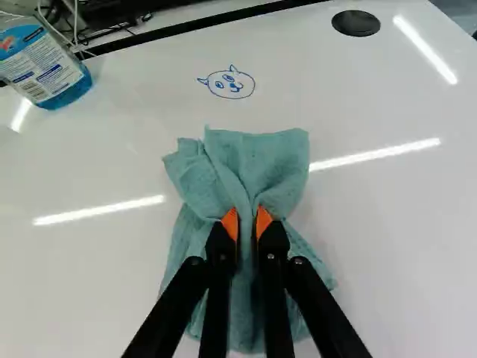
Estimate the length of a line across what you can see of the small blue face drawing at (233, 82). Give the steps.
True size ≈ 7.3 cm
Edge pixels: (211, 92), (250, 76)
Size in the image = √((250 − 211)² + (92 − 76)²) = 42 px
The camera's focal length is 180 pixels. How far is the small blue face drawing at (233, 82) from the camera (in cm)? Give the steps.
Distance = focal length × true size ÷ size in the image = 180 × 7.3 ÷ 42 = 31.3 cm
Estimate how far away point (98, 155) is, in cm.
27.1
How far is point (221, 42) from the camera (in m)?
0.347
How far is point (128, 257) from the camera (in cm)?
21.0
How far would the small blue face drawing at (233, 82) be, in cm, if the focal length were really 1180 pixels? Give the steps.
Distance = focal length × true size ÷ size in the image = 1180 × 7.3 ÷ 42 = 205.1 cm
